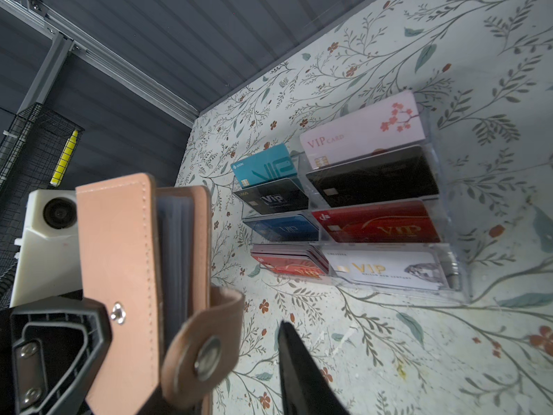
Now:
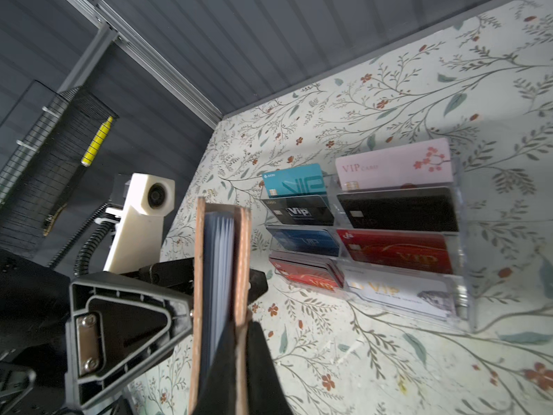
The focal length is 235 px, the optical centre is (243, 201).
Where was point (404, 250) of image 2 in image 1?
[384, 224]
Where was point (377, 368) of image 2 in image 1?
[374, 354]
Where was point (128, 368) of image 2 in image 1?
moved
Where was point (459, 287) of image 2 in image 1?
[449, 255]
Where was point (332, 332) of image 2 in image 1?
[324, 321]
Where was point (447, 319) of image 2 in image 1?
[439, 292]
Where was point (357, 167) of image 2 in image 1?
[323, 140]
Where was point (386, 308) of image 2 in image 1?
[376, 288]
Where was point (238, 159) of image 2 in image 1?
[217, 154]
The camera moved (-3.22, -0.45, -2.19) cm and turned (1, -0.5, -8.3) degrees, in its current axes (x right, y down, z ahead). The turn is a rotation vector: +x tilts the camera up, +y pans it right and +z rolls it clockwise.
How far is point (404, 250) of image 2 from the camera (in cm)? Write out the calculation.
Match in image 1: (384, 224)
Lens distortion: small
With the camera's turn undone = (384, 224) rotated by (-1, 0.5, 8.3) degrees = (382, 249)
Shift in x = 382 − 404 = -22 px
Pixels from centre = 382 − 243 = 139 px
Depth = (focal length × move right − pixels from centre × move ahead) ÷ shift = (235 × (-3.22) − 139 × (-2.19)) ÷ (-22) = (-756.7 − (-304.41)) ÷ (-22) = -452.29 ÷ (-22) = 20.6 cm
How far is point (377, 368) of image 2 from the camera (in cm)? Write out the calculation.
Match in image 1: (374, 354)
Lens distortion: small, but non-square pixels can throw off triangulation
Depth ≈ 22.9 cm
